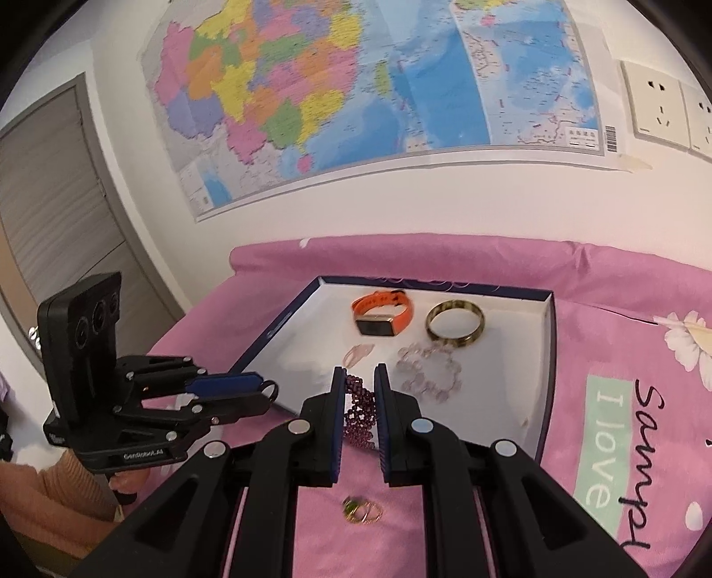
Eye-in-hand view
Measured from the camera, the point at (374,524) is 14.4 cm away.
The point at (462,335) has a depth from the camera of 25.3 cm.
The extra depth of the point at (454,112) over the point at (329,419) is 14.7 cm.
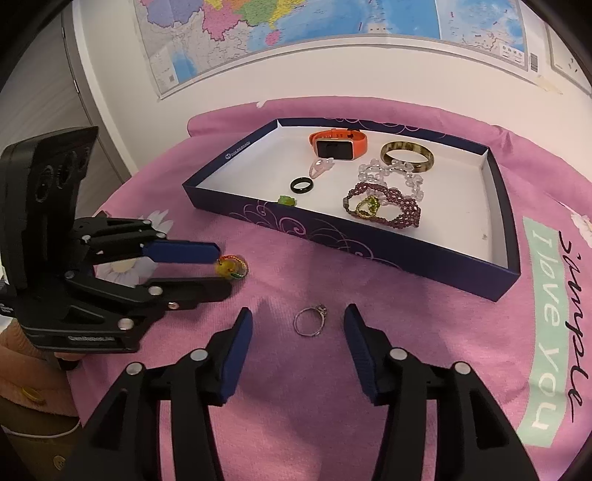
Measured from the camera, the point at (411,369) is 6.5 cm away.
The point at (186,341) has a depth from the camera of 13.2 cm.
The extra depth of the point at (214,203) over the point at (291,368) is 9.0 cm.
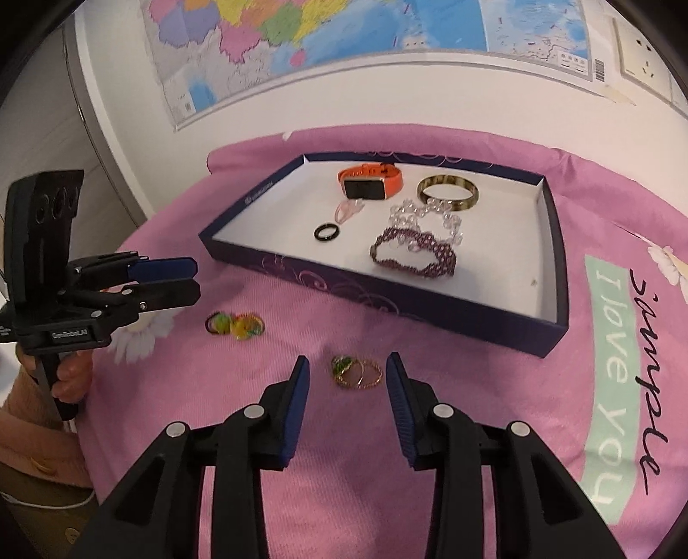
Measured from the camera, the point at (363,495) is 9.6 cm away.
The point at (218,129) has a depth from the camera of 47.6 cm.
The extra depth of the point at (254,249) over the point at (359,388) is 5.1 cm.
